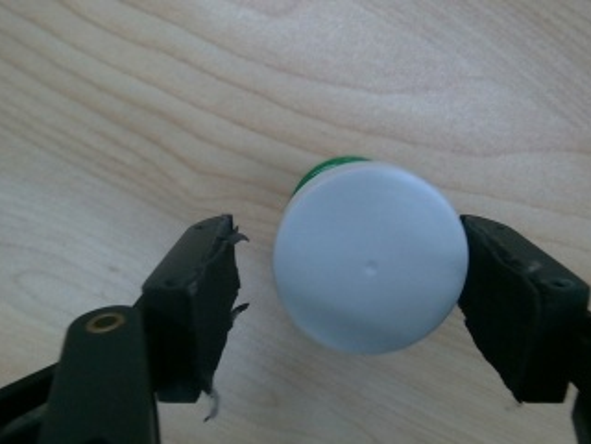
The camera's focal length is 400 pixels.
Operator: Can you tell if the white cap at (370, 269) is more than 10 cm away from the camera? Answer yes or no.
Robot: No
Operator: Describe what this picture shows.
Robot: A black gripper with worn fingers is open around an object with a round white top and a green part below, on a pale wood-grain surface.
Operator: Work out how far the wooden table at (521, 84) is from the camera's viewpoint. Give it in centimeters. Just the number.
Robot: 12.1
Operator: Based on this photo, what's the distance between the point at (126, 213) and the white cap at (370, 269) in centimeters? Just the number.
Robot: 9.7
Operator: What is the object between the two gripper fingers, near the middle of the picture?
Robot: It is something with a round white top, like a cap, and a bit of green showing beneath it.
